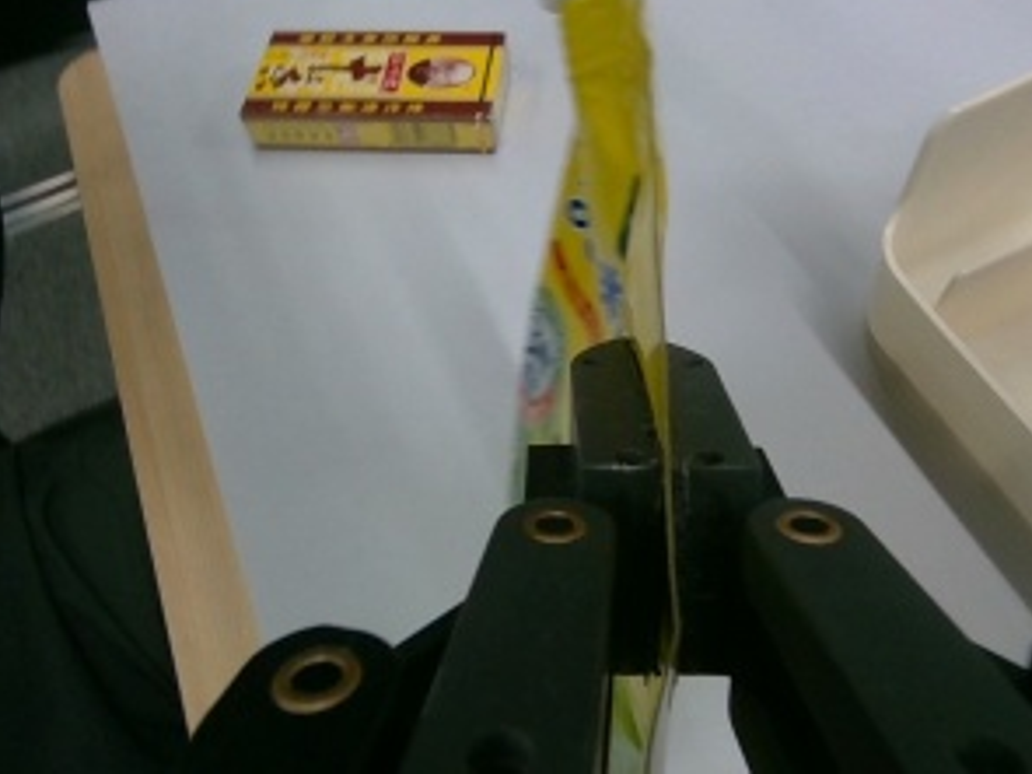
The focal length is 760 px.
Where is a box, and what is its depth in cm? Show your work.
Pixel: (355, 89)
Edges: (250, 92), (502, 92)
Apparent span = 502 − 250 = 252 px
True span ≈ 12.1 cm
Distance = focal length × true span ÷ apparent span = 760 × 12.1 ÷ 252 = 36.5 cm
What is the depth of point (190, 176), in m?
0.37
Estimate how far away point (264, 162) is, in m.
0.37
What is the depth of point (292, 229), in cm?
34.6
